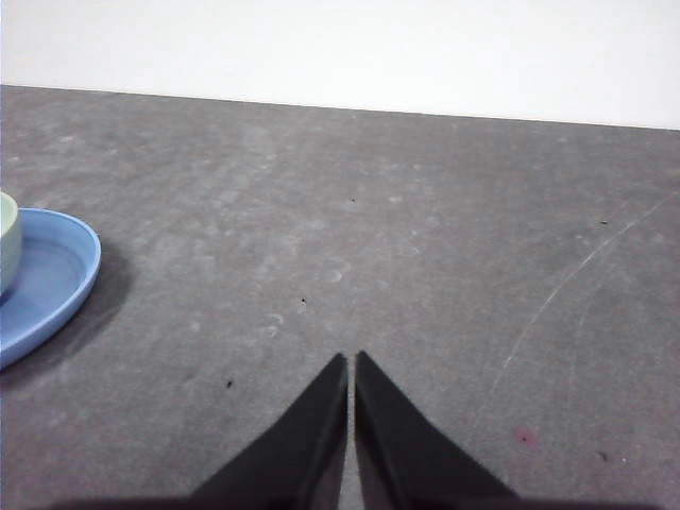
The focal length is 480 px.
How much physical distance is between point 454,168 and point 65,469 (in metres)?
0.44

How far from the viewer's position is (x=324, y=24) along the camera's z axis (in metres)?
0.66

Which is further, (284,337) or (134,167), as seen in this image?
(134,167)

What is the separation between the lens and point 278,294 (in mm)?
338

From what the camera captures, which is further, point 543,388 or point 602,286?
point 602,286

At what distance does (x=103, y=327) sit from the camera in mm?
307

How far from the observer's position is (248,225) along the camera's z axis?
0.42 m

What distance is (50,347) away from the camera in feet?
0.96

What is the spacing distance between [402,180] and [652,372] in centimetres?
29.5

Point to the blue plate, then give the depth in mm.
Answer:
(49, 278), 344 mm

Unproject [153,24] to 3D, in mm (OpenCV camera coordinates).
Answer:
(-281, -331, 695)

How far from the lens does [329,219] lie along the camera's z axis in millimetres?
432

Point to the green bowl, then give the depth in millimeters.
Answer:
(7,240), 287 millimeters

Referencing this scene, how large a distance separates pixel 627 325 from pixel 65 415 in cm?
33.9

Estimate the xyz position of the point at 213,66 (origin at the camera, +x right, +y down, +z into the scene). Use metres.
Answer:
(-0.201, -0.278, 0.714)

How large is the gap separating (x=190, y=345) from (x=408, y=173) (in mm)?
313

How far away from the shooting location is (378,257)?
38.0cm

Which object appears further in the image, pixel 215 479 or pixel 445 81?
pixel 445 81

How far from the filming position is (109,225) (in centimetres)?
41.7
